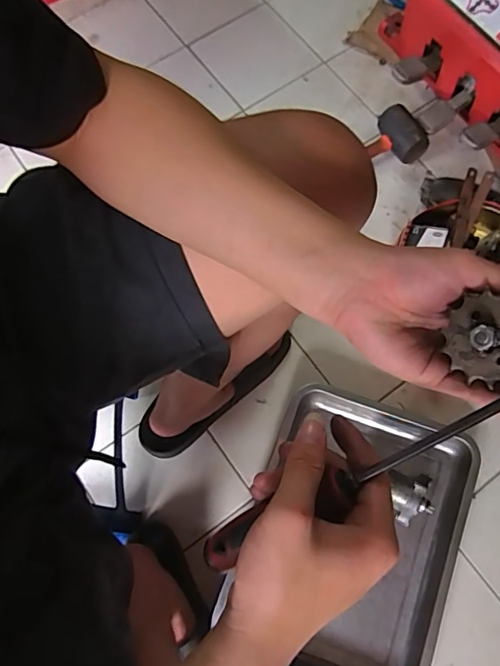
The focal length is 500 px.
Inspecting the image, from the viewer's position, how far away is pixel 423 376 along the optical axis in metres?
0.300

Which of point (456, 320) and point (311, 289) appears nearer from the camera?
point (456, 320)

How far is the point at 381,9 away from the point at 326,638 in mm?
1148

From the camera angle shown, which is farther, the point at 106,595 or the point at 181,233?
the point at 106,595

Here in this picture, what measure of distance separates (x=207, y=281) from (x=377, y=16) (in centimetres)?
89.6

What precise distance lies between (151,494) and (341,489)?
1.737 ft

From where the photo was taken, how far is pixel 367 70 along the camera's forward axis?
38.89 inches

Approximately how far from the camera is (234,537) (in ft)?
1.018

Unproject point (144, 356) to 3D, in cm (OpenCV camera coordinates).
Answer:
(-8.7, 2.2, 43.8)

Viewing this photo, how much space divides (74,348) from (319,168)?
238mm

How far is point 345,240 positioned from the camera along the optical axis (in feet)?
1.023

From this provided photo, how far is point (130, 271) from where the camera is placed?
0.399m

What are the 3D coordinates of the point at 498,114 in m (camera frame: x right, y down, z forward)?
(0.431, -0.372, 0.841)

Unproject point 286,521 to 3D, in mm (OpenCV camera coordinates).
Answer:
(19, 97, 246)

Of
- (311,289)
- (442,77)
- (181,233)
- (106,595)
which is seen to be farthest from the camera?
(442,77)

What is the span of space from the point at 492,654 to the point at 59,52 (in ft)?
2.701

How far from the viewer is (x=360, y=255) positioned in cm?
30.5

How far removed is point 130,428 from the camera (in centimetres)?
78.4

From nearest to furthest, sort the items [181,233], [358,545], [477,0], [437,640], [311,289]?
[358,545] < [311,289] < [181,233] < [437,640] < [477,0]

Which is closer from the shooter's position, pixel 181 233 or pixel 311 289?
pixel 311 289

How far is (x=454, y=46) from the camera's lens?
0.864m

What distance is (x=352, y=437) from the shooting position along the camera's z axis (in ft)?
1.014

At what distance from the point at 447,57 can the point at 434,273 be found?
2.587 ft
